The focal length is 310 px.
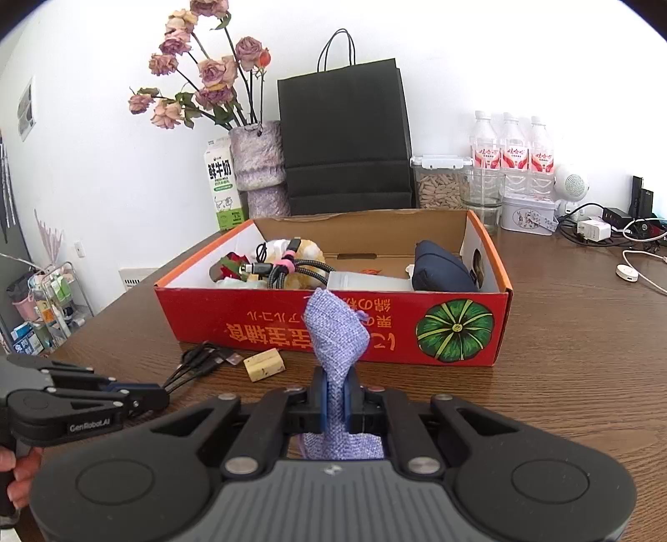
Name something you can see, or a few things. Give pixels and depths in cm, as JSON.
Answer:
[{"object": "red cardboard box", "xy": [291, 329], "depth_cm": 25.9}]

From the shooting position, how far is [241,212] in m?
0.72

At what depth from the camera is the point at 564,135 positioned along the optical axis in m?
0.46

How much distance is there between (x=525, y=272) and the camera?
364 millimetres

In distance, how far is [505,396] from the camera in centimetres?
20.3

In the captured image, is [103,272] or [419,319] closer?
[419,319]

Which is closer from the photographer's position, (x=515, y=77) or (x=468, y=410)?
(x=468, y=410)

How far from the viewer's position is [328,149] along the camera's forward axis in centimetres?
56.3

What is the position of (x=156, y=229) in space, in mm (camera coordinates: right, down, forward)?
(-643, -257, 967)

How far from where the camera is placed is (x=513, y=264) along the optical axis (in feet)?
1.27

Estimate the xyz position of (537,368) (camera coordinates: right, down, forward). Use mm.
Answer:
(172, 57, 219)

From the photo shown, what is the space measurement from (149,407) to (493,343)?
11.14 inches

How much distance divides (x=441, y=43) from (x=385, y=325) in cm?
63.3

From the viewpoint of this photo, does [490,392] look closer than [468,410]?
No

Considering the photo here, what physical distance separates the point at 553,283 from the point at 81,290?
204.2 centimetres

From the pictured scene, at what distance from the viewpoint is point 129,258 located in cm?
110.0

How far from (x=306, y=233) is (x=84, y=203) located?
1.30 metres

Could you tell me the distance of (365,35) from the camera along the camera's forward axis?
493mm
